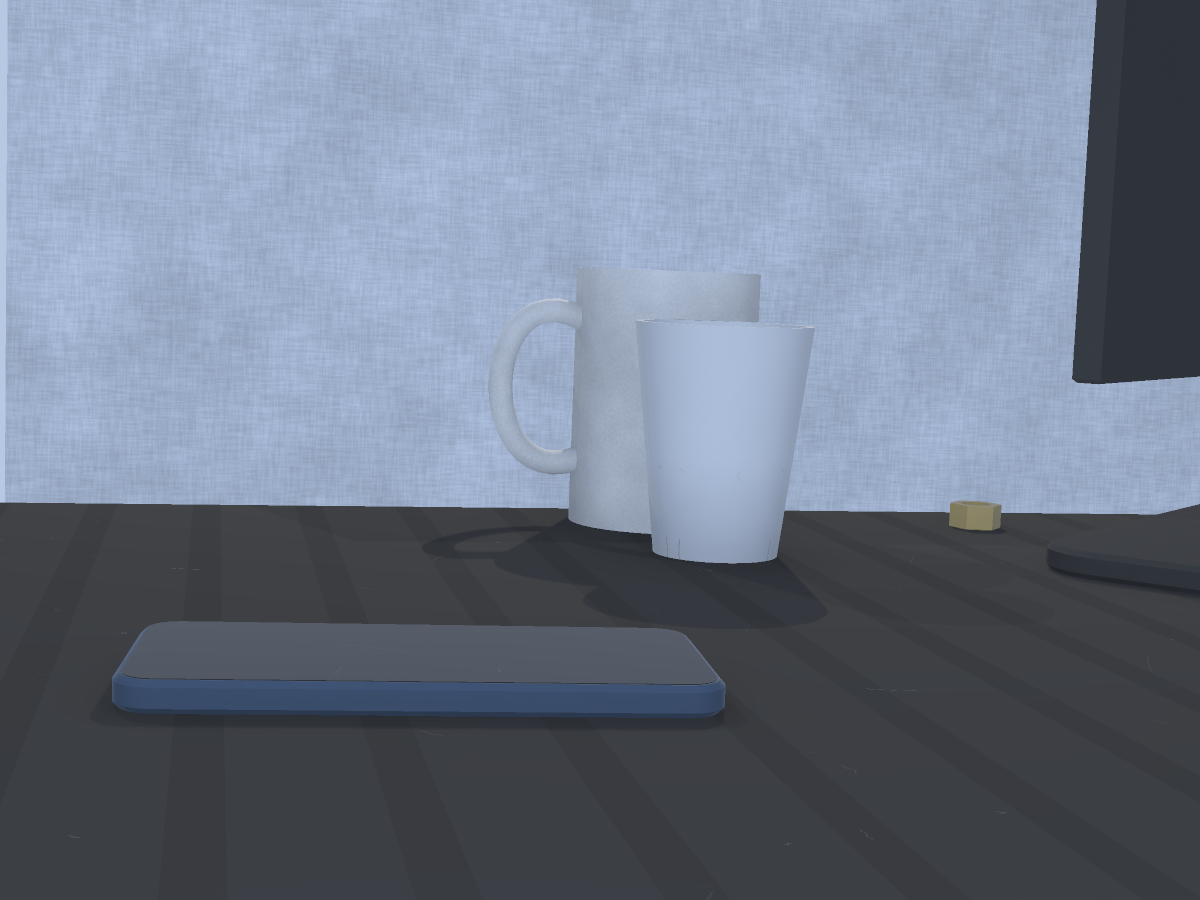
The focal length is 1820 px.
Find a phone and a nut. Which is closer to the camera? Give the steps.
Phone: pixel (415, 671), depth ≈ 43.5 cm
Nut: pixel (975, 515), depth ≈ 77.7 cm
Comparison: 43.5 < 77.7
Closer: phone
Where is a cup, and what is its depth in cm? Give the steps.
Location: (720, 433)
Opposite edges: (716, 562), (725, 321)
Size in the image = √((725 − 716)² + (562 − 321)²) = 241 px
Physical size ≈ 8.9 cm
Depth = focal length × physical size ÷ size in the image = 1820 × 8.9 ÷ 241 = 67.2 cm
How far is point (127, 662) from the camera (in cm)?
43.3
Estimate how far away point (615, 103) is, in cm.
112.6
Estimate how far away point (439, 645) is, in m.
0.465
